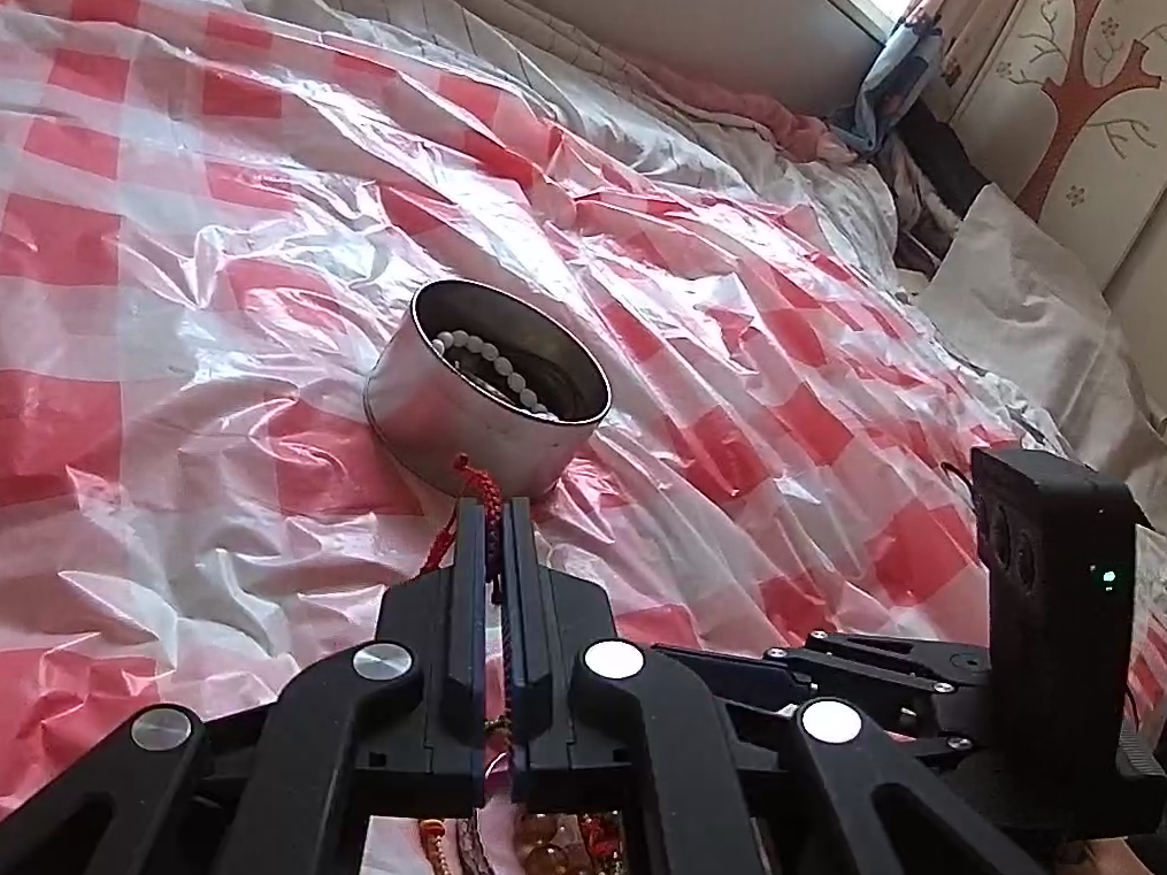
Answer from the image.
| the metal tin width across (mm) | 89 |
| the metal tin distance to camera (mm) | 276 |
